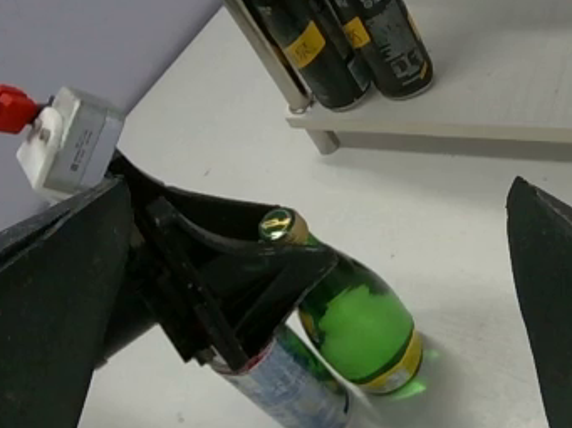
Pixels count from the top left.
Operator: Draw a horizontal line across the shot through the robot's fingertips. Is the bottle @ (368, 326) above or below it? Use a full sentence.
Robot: In the shot, the bottle @ (368, 326) is below the robot's fingertips.
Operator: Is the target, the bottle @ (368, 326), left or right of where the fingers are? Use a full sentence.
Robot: For alignment with the bottle @ (368, 326), the direction of travel is right.
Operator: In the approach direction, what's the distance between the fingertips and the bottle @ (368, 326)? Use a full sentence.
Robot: The approach depth from the fingertips to the bottle @ (368, 326) is about 9.1 cm.
